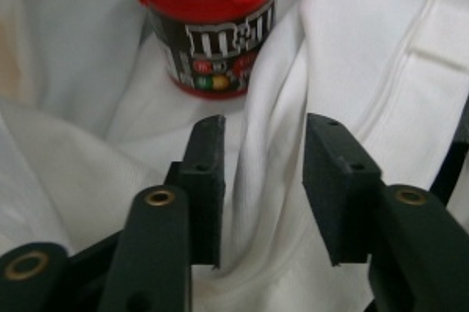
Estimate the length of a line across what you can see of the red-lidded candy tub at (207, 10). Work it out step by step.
True size ≈ 5.6 cm
Edge pixels: (151, 17), (273, 17)
Size in the image = 273 − 151 = 122 px
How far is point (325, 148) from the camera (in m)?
0.083
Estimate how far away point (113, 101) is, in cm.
19.0
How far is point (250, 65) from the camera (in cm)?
17.5
